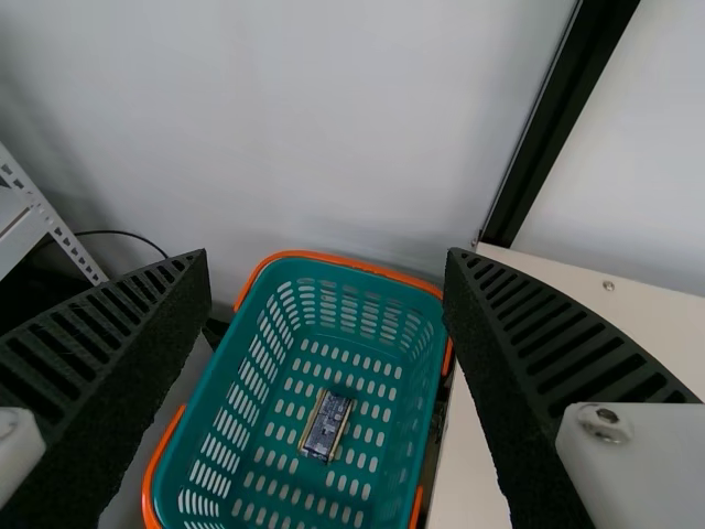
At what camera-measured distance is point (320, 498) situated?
0.601 meters

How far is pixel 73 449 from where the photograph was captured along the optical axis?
0.072m

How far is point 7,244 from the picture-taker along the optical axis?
0.652m

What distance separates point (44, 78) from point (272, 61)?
40.6 cm

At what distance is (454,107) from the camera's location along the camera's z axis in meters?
0.511

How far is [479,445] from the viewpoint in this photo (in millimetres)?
441

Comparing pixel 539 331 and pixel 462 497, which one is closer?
pixel 539 331

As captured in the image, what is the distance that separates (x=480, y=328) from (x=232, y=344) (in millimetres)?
479

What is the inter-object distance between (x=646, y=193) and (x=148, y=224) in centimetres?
90.0

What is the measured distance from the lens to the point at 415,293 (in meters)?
0.615

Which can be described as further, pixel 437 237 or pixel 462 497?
pixel 437 237

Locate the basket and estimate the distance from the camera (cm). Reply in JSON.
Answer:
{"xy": [424, 289], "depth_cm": 60.7}

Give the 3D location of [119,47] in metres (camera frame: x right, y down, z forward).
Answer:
(-0.319, -0.287, 0.582)

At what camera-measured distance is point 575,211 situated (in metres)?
0.580

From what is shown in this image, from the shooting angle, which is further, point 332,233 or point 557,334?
point 332,233

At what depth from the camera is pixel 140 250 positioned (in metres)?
1.033

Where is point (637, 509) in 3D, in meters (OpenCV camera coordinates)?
(0.037, 0.033, 0.055)

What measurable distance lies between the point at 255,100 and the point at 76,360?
562 mm
